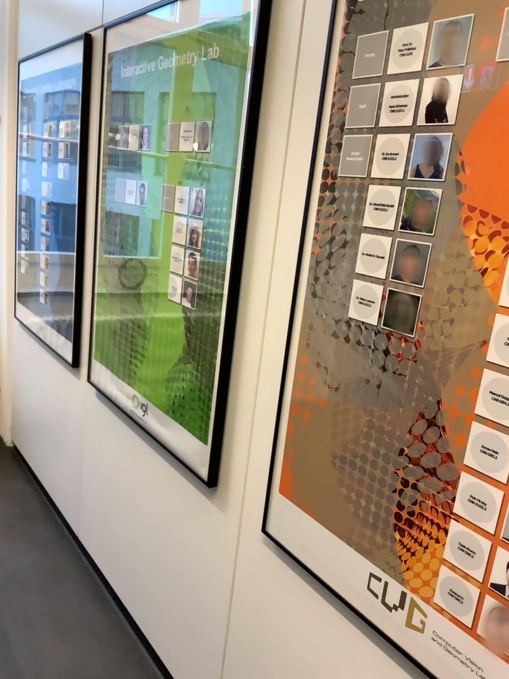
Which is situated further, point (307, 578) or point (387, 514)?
point (307, 578)

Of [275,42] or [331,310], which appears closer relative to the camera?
[331,310]

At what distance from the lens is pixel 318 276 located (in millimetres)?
1188

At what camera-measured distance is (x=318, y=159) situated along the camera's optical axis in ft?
3.81

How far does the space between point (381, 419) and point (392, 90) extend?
593 mm

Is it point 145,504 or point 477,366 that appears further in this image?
point 145,504

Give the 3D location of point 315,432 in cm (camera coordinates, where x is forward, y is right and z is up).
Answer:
(121, 13, -21)

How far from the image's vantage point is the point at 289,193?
1276mm

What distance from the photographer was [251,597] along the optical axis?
4.82 feet

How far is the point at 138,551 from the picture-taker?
2.03 m

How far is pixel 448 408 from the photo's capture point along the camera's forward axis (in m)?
0.94

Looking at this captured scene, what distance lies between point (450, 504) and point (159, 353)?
1059mm

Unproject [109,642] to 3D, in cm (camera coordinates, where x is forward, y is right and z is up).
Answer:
(205, -52, -112)

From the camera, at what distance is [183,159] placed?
1595 mm

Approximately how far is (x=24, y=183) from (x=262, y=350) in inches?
80.7

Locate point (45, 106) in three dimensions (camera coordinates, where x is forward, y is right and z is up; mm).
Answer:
(2516, -926, 1003)

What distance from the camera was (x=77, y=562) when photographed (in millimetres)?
2436

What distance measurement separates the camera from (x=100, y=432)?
2.25 m

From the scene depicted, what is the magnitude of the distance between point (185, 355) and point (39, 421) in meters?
1.64

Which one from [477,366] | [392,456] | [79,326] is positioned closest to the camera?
[477,366]

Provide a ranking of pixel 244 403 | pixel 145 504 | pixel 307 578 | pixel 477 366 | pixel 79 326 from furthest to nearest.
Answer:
1. pixel 79 326
2. pixel 145 504
3. pixel 244 403
4. pixel 307 578
5. pixel 477 366

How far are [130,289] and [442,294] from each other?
1218mm

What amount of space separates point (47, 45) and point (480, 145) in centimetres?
228
